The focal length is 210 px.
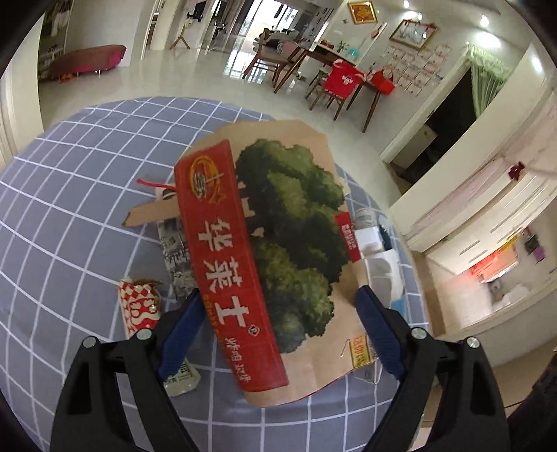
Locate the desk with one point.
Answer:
(70, 194)

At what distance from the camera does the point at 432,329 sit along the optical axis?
1.214 meters

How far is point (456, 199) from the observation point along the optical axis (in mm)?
1135

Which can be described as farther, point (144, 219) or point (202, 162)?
point (144, 219)

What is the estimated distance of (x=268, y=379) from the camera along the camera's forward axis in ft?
0.286

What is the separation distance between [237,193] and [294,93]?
318.9 cm

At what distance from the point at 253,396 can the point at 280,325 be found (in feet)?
0.148

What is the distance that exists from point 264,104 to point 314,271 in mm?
2317

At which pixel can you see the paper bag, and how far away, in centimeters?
(313,362), 9.4 centimeters

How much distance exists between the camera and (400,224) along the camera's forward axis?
64.28 inches

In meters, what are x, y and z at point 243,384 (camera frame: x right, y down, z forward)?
(-0.019, 0.077, 0.088)

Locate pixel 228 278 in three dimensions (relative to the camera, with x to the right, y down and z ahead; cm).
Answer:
(-2.2, 2.0, 8.9)

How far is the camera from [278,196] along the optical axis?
0.095 meters

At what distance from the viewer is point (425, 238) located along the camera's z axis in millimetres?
1455

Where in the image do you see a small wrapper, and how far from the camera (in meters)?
(139, 306), 0.096 meters

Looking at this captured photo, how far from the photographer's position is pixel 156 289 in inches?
4.48

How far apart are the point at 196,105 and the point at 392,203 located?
6.694 feet

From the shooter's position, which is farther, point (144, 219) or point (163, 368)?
point (144, 219)

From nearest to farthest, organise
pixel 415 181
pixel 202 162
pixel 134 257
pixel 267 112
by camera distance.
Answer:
pixel 202 162 → pixel 134 257 → pixel 267 112 → pixel 415 181

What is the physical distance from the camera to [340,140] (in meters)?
2.162
